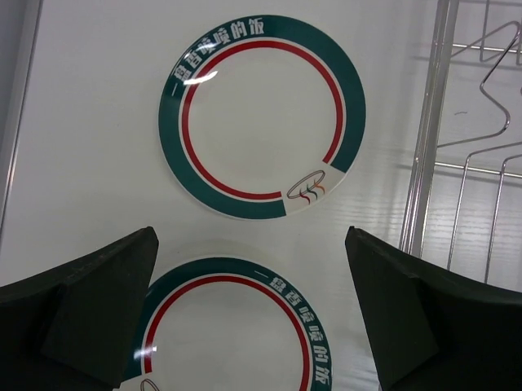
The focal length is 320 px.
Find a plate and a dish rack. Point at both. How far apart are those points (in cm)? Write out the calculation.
Plate: pixel (263, 107), depth: about 31.9 cm
Dish rack: pixel (462, 213), depth: about 28.9 cm
Offset in the image plane: about 20.9 cm
Depth offset = 31.9 - 28.9 = 3.0 cm
Distance = sqrt(offset in the image plane^2 + depth offset^2) = sqrt(20.9^2 + 3.0^2) = 21.1 cm
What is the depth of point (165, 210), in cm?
32.5
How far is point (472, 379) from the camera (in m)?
0.065
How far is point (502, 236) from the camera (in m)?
0.283
